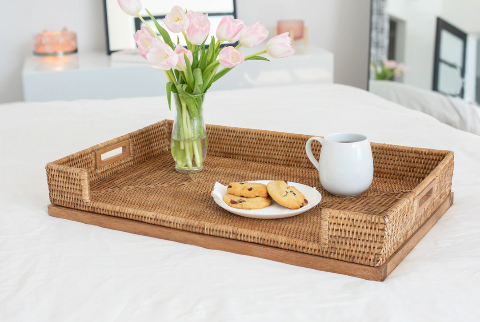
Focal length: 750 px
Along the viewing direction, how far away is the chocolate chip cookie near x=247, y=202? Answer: 116.6 cm
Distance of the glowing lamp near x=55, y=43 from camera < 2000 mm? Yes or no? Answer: no
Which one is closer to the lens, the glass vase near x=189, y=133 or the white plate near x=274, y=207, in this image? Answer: the white plate
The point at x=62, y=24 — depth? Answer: 342.1 cm
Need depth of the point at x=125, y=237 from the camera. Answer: 115.0 cm
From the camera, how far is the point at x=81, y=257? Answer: 108.6 cm
